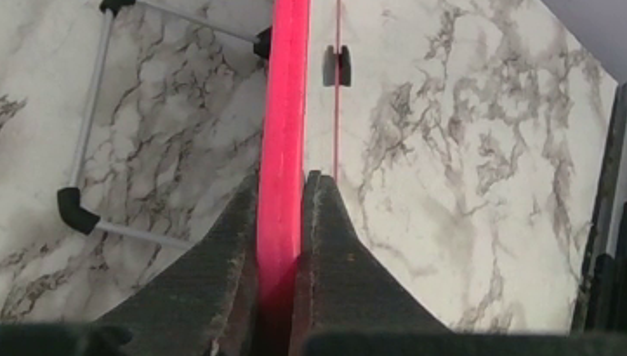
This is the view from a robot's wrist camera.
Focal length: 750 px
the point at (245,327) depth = 7.8 cm.
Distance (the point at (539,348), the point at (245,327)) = 4.8 cm.
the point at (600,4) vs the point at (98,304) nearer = The point at (98,304).
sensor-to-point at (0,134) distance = 36.2 cm.
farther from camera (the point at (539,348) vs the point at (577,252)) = The point at (577,252).
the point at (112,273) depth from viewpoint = 36.9 cm.
